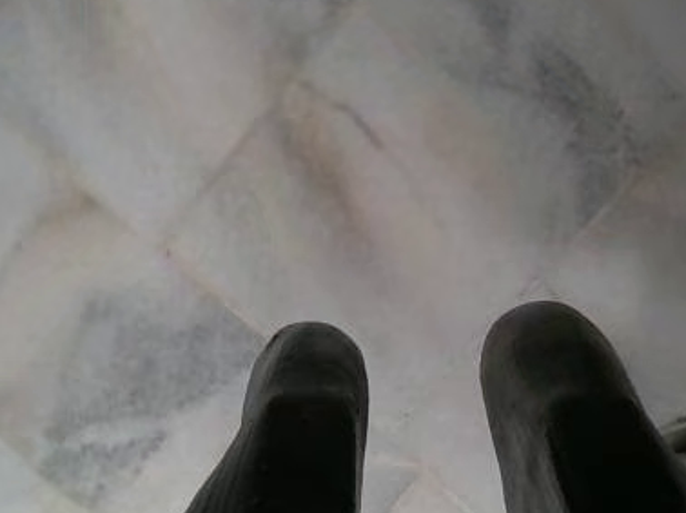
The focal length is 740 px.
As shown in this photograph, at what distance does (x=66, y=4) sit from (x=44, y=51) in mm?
47

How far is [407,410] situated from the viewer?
63.5 centimetres

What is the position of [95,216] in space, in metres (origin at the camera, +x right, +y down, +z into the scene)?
(-0.227, -0.035, 0.697)

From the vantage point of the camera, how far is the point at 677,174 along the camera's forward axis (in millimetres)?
595

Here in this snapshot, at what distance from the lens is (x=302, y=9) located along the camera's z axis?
2.162ft

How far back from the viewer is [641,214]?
60.0 cm

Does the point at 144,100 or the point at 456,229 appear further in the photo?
the point at 144,100

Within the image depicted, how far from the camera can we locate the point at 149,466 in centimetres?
68.5

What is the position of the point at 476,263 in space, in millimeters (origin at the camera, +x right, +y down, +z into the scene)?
(114, 7, 626)

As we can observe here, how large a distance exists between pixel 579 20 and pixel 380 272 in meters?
0.264

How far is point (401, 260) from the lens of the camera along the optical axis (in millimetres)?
639

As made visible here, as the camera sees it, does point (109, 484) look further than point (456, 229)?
Yes

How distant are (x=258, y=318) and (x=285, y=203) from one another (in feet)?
0.343

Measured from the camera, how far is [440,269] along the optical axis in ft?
2.073

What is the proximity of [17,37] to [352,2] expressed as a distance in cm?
31.6

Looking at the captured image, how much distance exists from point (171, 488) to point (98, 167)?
0.999 feet

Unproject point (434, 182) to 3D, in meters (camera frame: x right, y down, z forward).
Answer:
(0.079, -0.062, 0.634)

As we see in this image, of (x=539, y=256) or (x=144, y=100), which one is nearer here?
(x=539, y=256)

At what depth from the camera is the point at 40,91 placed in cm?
70.9

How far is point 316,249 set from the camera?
0.654 meters
